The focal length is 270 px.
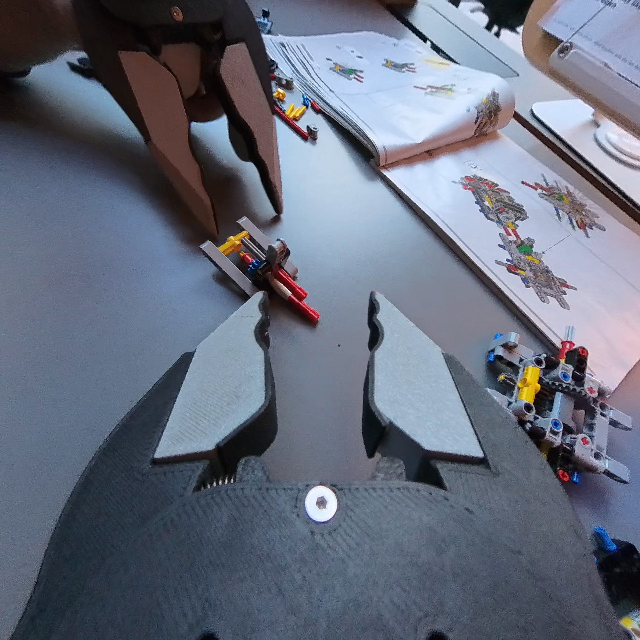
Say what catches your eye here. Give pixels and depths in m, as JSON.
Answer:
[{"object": "larger brick model", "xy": [560, 405], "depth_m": 0.159}]

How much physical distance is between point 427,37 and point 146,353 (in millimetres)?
621

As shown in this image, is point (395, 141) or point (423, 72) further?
point (423, 72)

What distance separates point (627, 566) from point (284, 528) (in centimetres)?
20.6

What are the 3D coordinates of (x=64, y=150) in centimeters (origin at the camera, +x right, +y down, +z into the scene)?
(-20.8, -13.8, 21.9)

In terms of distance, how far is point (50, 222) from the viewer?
18.8 centimetres

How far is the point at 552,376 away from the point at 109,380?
0.262m

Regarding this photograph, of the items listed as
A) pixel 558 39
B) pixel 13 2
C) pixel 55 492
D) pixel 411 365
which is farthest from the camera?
pixel 558 39

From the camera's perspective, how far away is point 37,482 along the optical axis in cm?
12.6

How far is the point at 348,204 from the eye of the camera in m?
0.239

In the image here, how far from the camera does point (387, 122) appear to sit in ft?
0.910

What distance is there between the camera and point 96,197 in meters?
0.203

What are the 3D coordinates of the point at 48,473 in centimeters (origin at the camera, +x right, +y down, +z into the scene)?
(-13.0, 7.3, 12.8)

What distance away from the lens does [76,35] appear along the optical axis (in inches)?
6.94

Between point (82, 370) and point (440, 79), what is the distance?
0.458 meters

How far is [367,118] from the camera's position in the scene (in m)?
0.278

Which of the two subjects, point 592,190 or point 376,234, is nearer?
point 376,234

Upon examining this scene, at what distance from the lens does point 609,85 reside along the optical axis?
25.9 centimetres
